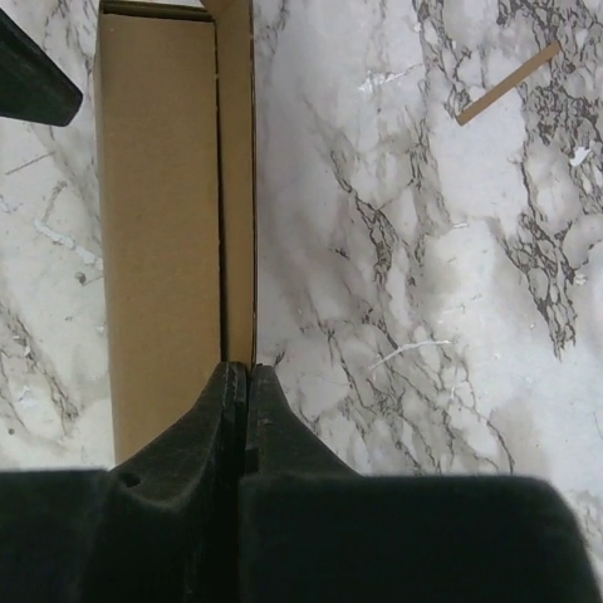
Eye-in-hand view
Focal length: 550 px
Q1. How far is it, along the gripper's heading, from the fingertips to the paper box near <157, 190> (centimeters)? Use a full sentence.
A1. The along-axis distance from the fingertips to the paper box near <157, 190> works out to 3.7 cm.

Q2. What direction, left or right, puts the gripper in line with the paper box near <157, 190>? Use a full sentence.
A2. To bring the tool in line with the paper box near <157, 190>, nudge it left.

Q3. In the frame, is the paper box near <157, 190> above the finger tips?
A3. Yes.

